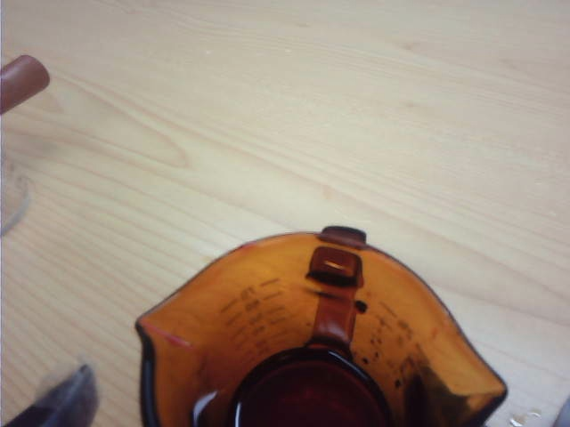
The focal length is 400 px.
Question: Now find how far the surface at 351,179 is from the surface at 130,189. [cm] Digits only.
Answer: 11.2

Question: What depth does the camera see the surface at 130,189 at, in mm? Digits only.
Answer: 206

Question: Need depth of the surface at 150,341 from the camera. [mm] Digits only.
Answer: 79

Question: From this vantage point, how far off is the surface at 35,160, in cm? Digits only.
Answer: 22.7

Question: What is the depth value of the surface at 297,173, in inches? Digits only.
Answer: 8.2

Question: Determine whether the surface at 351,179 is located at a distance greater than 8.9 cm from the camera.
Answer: yes

